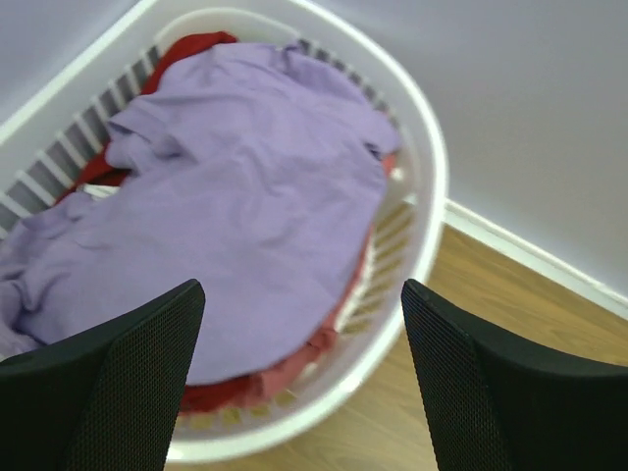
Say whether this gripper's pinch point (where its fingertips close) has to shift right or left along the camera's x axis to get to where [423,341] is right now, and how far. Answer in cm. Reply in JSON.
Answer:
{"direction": "right", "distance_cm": 4.1}

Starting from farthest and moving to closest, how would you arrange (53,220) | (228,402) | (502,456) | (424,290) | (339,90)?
(339,90)
(53,220)
(228,402)
(424,290)
(502,456)

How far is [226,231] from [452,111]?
275mm

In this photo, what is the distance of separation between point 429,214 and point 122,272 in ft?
0.80

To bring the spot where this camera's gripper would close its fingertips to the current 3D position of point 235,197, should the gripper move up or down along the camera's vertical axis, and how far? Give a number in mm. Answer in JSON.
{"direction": "up", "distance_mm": 51}

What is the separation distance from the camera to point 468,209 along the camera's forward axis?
0.52m

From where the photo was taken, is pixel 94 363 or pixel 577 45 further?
pixel 577 45

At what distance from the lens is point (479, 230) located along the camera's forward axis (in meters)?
0.52

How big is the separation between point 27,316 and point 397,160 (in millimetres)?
345

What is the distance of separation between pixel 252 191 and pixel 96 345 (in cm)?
21.9

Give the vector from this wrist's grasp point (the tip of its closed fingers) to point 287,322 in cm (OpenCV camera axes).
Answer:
(-1.5, 4.3, 14.1)

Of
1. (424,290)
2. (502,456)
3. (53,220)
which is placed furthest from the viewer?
(53,220)

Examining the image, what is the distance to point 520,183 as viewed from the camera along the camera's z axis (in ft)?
1.46

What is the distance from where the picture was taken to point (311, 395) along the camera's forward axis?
0.878 ft

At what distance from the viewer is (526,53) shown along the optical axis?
1.050 feet

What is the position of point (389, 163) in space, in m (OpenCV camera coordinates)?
(0.072, -0.076, 0.381)

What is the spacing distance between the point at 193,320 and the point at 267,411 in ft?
0.58

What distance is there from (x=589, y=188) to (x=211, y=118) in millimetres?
390

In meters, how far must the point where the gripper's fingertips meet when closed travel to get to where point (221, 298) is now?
0.14

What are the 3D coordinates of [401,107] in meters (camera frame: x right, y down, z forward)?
(0.082, -0.128, 0.370)

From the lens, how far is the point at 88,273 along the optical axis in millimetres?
290

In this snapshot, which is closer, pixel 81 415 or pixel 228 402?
pixel 81 415

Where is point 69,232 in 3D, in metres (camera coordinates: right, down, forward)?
(-0.206, -0.007, 0.318)

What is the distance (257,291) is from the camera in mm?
283

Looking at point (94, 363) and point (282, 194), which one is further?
point (282, 194)

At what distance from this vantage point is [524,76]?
337 millimetres

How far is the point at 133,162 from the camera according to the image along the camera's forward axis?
336mm
